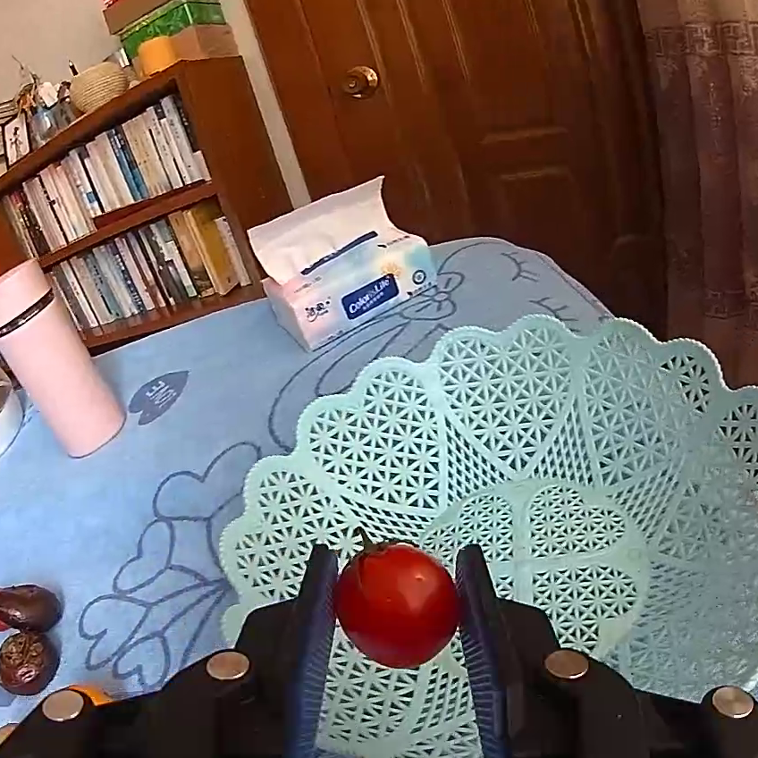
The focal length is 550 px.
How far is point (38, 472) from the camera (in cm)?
41.3
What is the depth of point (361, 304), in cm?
43.5
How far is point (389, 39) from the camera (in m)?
0.95
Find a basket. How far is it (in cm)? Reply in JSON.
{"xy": [628, 494], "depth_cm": 22.9}
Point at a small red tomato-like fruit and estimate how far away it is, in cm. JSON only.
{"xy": [395, 599], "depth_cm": 11.1}
